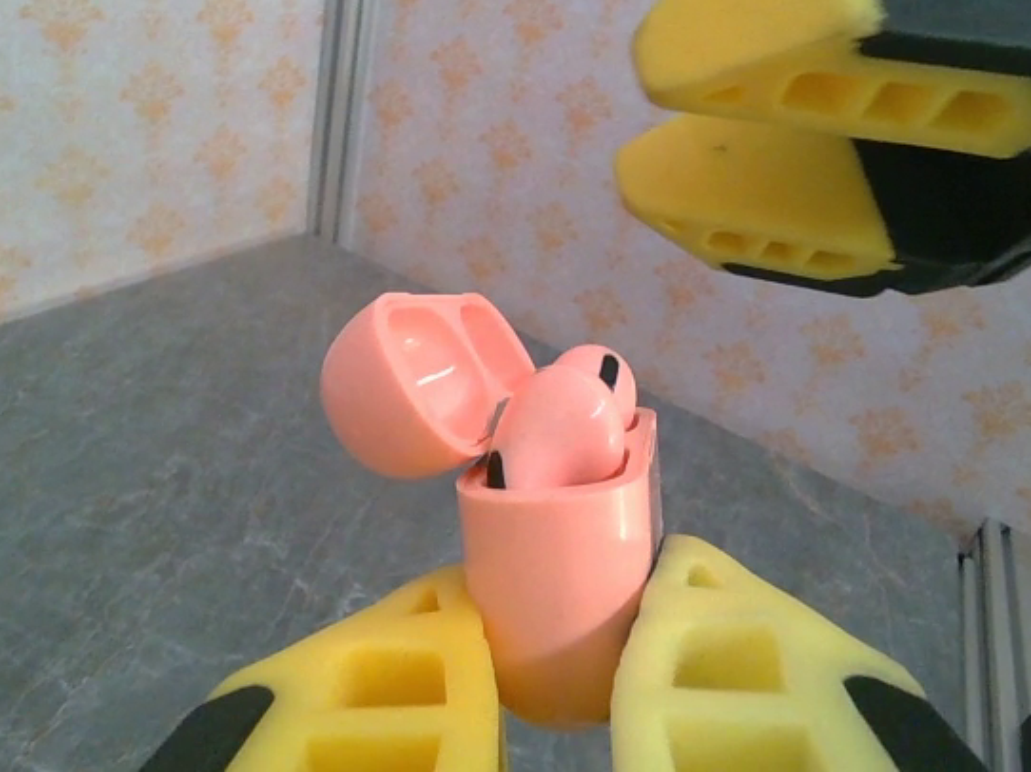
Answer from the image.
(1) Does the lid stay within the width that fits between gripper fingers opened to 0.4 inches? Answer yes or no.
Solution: no
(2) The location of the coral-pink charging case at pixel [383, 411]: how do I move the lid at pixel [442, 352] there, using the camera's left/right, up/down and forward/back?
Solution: 0.2 inches to the left, 0.2 inches down and 0.5 inches back
